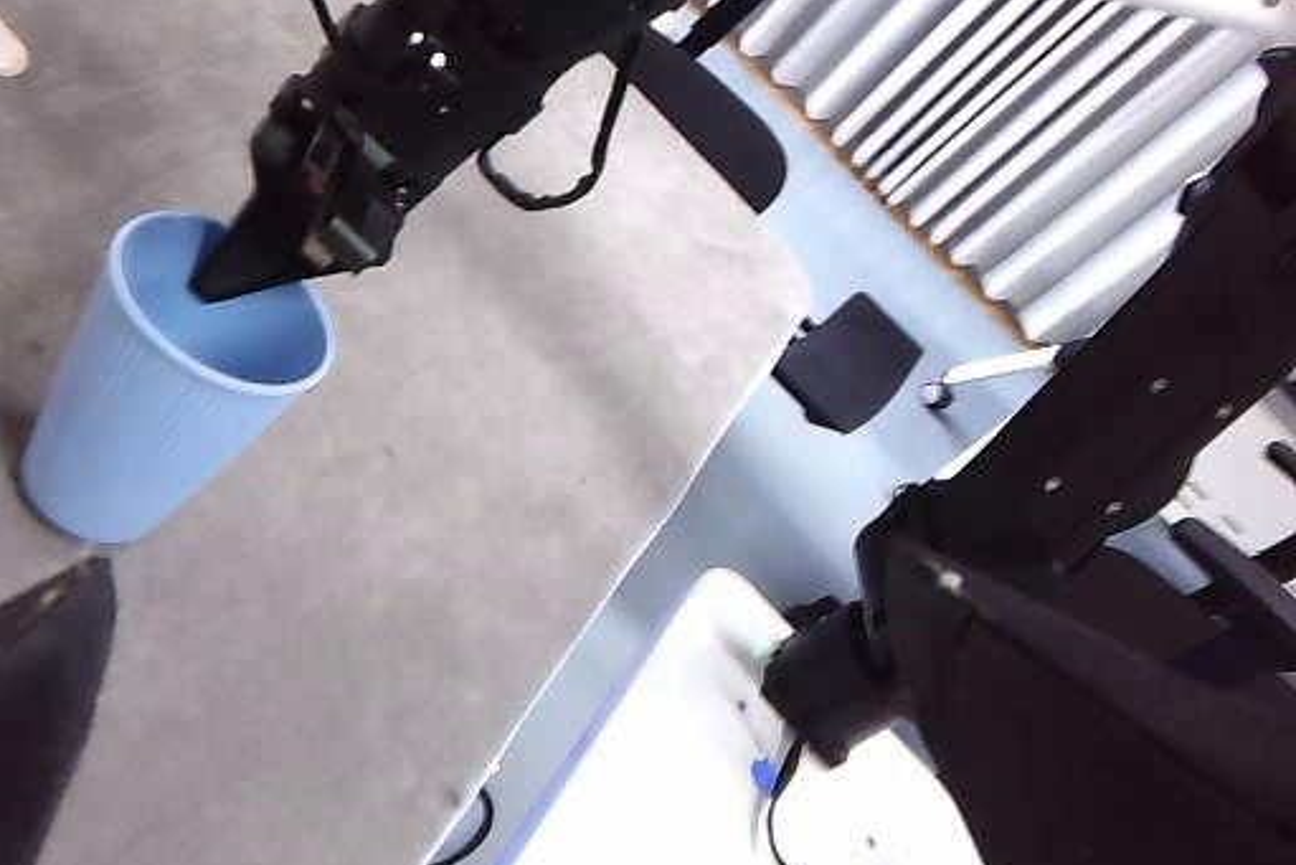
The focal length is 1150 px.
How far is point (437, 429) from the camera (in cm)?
58.3
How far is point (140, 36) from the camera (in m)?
0.638
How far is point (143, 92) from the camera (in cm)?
61.1
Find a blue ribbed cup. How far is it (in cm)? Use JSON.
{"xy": [171, 381], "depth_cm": 35.7}
